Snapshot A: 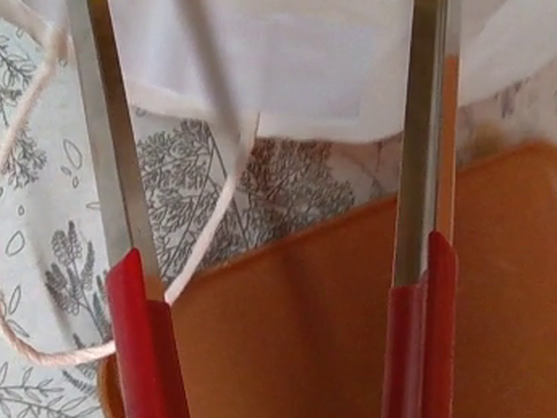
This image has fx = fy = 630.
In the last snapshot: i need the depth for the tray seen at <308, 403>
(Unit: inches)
10.4

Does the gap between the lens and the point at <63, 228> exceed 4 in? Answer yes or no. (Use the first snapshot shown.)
yes

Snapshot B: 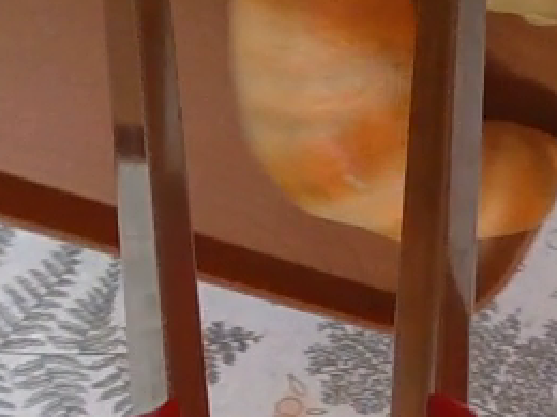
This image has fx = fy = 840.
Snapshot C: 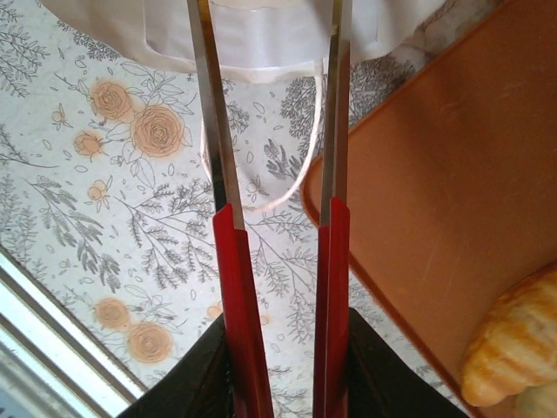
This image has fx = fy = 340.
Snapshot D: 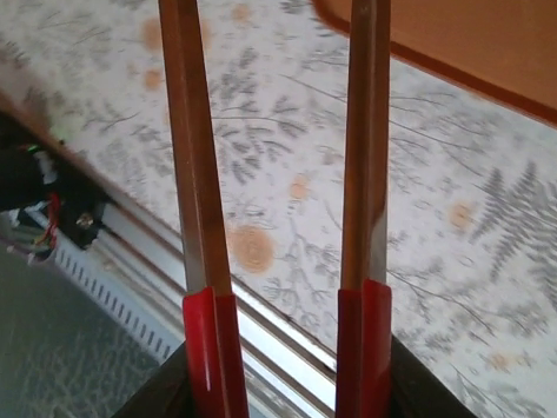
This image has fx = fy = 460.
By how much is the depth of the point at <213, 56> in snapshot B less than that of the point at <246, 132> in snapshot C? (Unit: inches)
1.7

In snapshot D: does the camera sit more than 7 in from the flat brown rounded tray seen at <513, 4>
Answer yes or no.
yes

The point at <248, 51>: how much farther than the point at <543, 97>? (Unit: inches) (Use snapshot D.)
3.8

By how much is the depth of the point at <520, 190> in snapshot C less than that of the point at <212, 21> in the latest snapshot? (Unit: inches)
3.3

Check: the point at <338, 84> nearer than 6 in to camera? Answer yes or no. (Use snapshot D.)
no

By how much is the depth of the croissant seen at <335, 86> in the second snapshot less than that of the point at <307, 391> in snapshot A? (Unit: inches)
2.9

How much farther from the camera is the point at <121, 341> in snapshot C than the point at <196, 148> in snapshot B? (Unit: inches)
2.5

